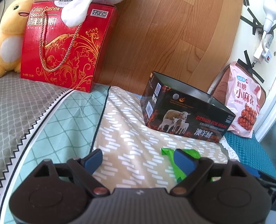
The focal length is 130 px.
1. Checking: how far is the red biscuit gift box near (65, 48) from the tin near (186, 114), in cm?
Around 27.8 cm
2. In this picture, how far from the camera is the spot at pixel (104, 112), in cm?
Around 23.6 cm
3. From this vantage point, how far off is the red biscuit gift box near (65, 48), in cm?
Around 22.6 cm
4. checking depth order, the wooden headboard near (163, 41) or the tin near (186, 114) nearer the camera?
The tin
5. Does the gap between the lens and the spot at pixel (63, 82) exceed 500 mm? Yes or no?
No
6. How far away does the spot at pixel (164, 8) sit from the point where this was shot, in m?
Around 0.274 m
